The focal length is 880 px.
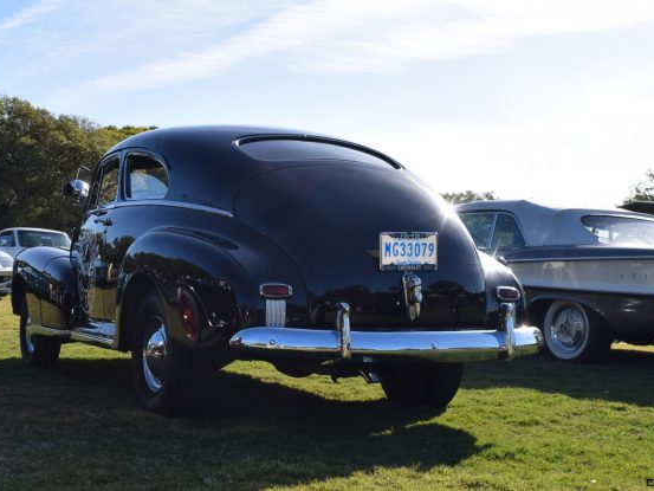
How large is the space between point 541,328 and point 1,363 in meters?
5.06

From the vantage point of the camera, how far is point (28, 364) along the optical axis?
282 inches

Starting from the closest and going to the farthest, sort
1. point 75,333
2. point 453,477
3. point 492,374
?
point 453,477
point 75,333
point 492,374

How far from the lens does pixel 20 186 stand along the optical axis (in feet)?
161

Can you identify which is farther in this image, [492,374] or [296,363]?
[492,374]

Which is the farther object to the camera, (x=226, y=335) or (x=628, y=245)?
(x=628, y=245)

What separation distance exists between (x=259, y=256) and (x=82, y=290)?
2219 millimetres

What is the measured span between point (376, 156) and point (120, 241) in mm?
1780

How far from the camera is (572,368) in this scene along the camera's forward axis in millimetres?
7919

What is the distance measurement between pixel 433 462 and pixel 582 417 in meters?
1.70

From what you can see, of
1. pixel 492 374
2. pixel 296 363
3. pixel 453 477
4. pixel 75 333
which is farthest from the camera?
pixel 492 374

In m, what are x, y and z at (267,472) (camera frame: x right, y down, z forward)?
(-0.26, 1.01, 3.92)

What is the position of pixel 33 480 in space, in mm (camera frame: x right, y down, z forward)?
(-1238, 994, 3667)

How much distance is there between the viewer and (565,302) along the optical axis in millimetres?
8470

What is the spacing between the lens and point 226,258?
4.62m

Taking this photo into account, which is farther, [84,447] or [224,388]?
[224,388]

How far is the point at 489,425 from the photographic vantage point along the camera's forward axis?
5.23 metres

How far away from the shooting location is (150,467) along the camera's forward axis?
3954mm

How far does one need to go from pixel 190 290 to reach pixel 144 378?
858 mm

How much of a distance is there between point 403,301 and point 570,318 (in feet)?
14.3

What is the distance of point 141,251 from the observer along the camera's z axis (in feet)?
17.0

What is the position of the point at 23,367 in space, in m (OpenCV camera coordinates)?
(-2.47, 0.99, 7.06)

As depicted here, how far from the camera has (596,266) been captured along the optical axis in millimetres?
8190
